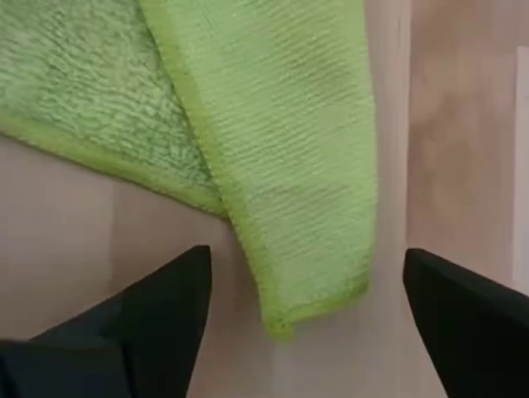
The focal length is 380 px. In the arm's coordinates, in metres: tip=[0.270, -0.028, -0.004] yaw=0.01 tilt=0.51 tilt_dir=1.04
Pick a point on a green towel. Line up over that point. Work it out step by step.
Green towel: pixel (294, 199)
Where the gripper would land: (304, 274)
Gap right in the image ≈ -0.004 m
Gap up in the image ≈ 0.021 m
Image right, in the arm's axes = (cos(yaw), sin(yaw)) = (cos(0.01), sin(0.01)) = (1.000, 0.010)
Image up, in the arm's axes = (-sin(yaw), cos(yaw)) = (-0.010, 1.000)
Move = gap right * image right + gap up * image up = -0.004 * (1.000, 0.010) + 0.021 * (-0.010, 1.000) = (-0.004, 0.021) m
New position = tip + move = (0.270, -0.028) + (-0.004, 0.021) = (0.266, -0.007) m
Distance to move = sqrt((-0.004)^2 + 0.021^2) = 0.021 m
Lined up to begin with (within 0.02 m)? 0.021 >= 0.02, so no
